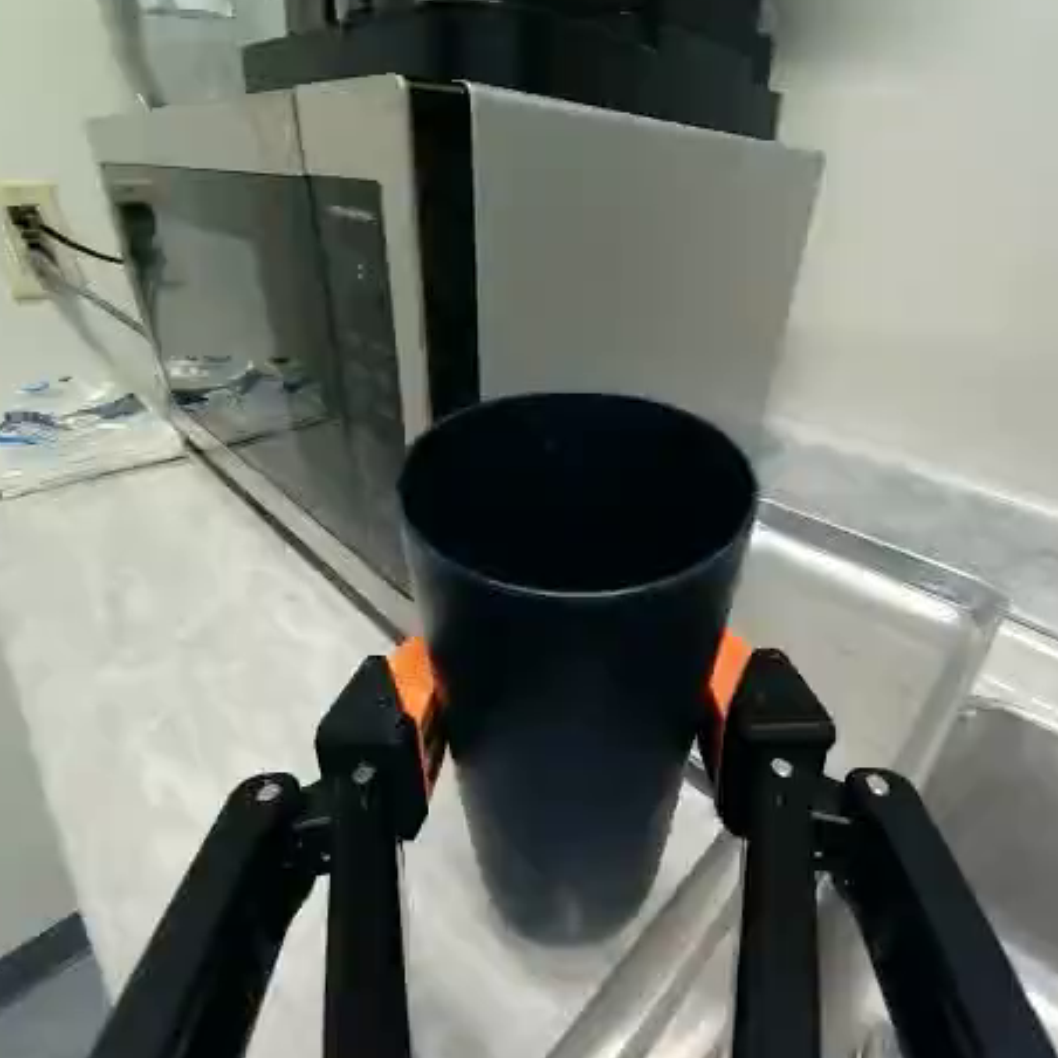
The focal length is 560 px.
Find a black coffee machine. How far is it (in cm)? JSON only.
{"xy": [525, 43], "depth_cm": 25.4}
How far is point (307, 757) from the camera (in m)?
0.325
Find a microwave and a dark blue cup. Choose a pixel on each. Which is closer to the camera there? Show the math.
Microwave: pixel (605, 260), depth ≈ 29.8 cm
Dark blue cup: pixel (567, 789), depth ≈ 13.1 cm
Compare the depths: 13.1 < 29.8
Answer: dark blue cup
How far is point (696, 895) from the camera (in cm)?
26.9
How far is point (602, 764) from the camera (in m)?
0.125
